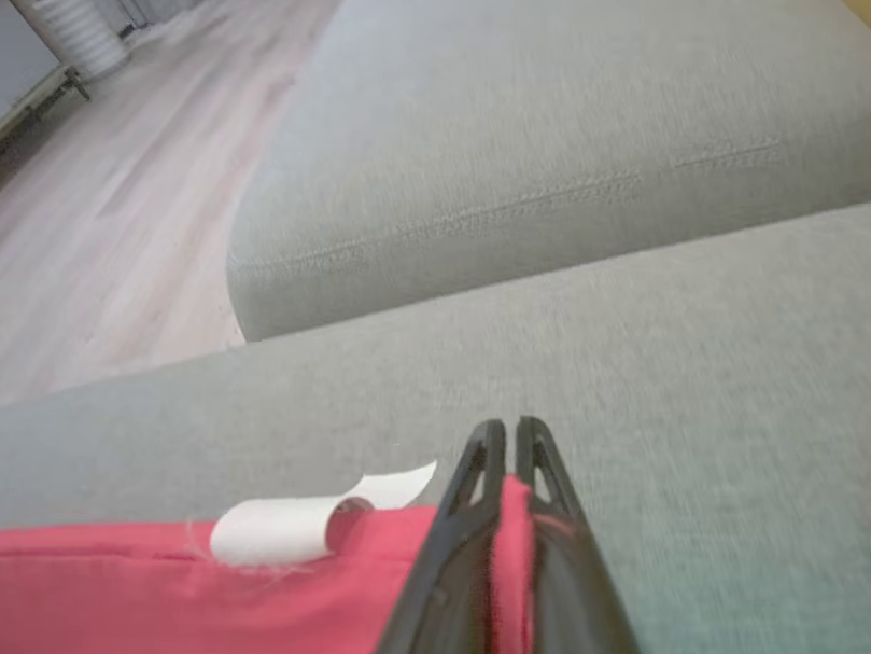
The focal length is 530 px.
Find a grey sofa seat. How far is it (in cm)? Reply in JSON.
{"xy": [558, 114], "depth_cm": 37.6}
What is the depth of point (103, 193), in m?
1.547
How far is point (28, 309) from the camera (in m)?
1.237
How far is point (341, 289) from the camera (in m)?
0.405
